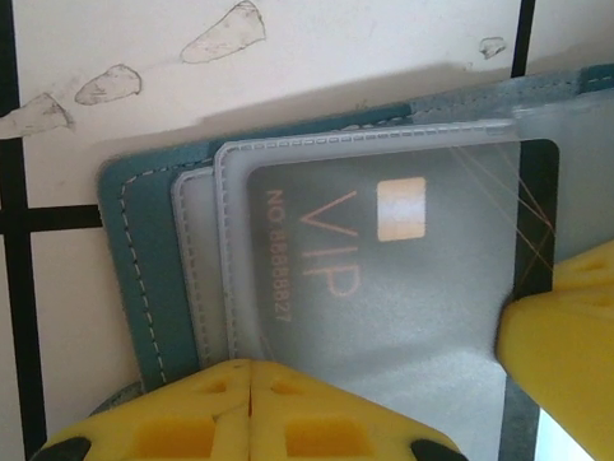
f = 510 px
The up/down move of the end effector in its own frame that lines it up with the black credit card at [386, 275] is 17mm up.
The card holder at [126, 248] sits 35mm from the gripper's fingertips.
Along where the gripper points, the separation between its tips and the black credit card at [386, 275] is 12mm.
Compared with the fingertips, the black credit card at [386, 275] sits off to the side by 26mm to the right.
